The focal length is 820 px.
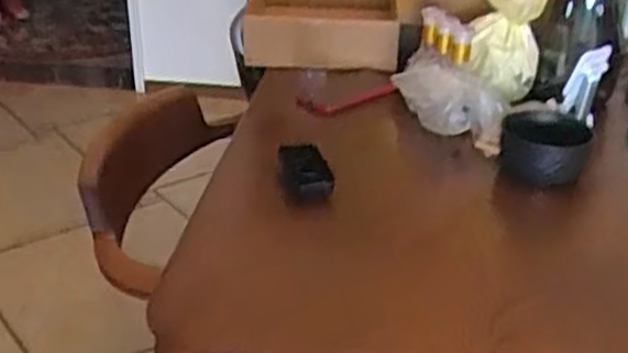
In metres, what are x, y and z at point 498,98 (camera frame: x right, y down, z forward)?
(0.246, -0.104, 1.101)

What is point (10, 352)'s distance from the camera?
173.6cm

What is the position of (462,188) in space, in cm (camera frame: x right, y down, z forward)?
(19.3, 1.6, 106.9)

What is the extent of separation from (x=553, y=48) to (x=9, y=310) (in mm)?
1281

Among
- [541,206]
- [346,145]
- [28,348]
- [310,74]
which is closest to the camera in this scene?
[541,206]

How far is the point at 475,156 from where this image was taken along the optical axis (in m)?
1.092

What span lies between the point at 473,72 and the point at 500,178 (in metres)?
0.165

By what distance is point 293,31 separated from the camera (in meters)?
1.245

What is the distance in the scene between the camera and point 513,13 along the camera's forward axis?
1.099 m

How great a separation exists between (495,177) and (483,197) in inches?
1.18

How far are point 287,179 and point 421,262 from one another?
0.762ft

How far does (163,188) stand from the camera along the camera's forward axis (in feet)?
7.063

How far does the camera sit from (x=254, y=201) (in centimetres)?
87.0

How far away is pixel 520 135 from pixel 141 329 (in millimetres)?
979

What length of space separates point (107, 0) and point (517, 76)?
64.03 inches

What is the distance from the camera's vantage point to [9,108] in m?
2.395

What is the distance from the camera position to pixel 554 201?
1037 millimetres

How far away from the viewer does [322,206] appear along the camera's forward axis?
0.951 m

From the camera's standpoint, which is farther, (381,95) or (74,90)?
(74,90)

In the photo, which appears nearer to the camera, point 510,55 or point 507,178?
point 507,178

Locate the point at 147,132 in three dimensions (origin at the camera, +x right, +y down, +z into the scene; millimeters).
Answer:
(-239, -63, 1176)

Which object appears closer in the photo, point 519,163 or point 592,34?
point 519,163

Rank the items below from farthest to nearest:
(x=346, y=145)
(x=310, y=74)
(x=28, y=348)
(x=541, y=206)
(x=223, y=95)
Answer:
(x=223, y=95), (x=28, y=348), (x=310, y=74), (x=346, y=145), (x=541, y=206)
